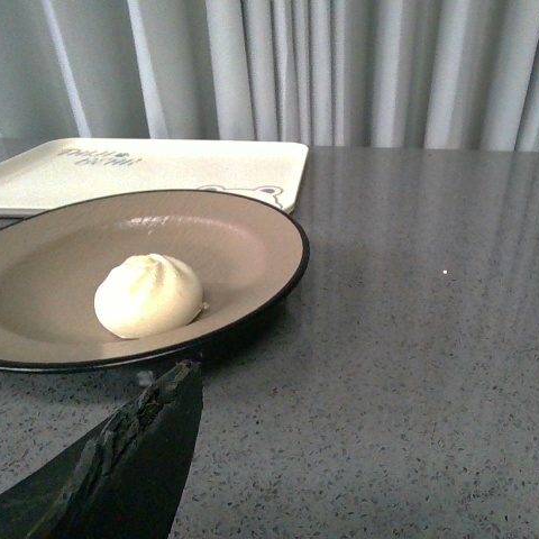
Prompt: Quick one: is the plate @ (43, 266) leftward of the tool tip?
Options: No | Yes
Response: Yes

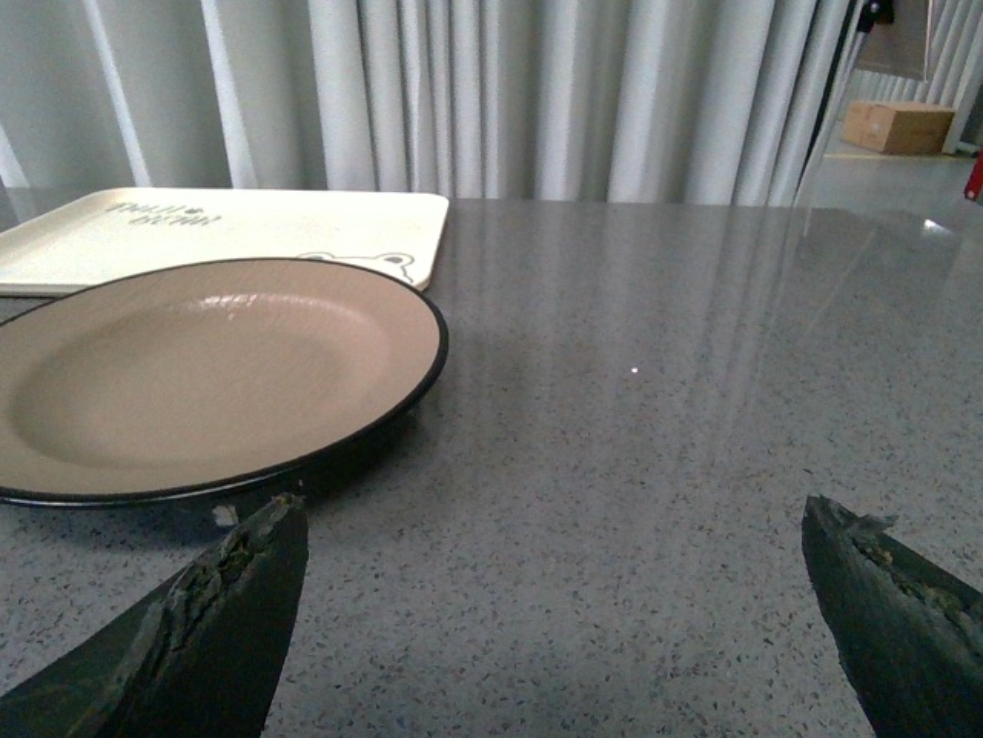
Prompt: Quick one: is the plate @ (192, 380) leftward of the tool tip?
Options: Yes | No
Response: Yes

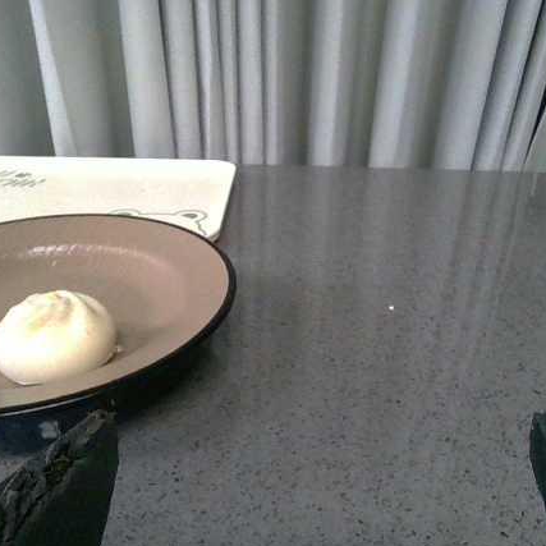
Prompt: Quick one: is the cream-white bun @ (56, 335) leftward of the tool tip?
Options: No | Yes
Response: Yes

